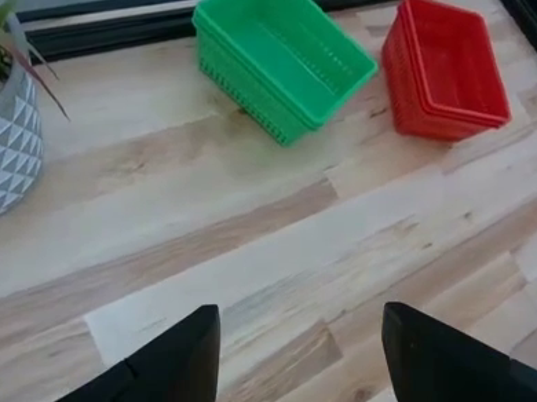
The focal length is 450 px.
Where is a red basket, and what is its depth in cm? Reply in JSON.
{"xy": [446, 92], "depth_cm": 55.6}
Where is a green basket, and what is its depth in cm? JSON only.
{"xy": [276, 37], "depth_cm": 48.8}
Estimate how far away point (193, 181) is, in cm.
41.4
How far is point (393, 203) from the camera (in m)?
0.488
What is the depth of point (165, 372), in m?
0.070
